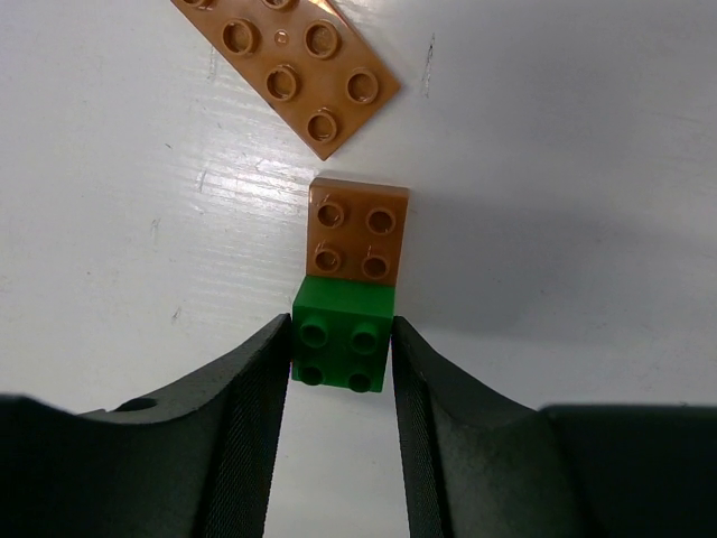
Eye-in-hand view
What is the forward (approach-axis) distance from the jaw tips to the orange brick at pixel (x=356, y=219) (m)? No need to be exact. 0.02 meters.
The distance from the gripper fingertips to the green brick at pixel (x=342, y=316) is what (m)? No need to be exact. 0.02 meters.
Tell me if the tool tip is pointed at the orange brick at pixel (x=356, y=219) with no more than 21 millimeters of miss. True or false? False.
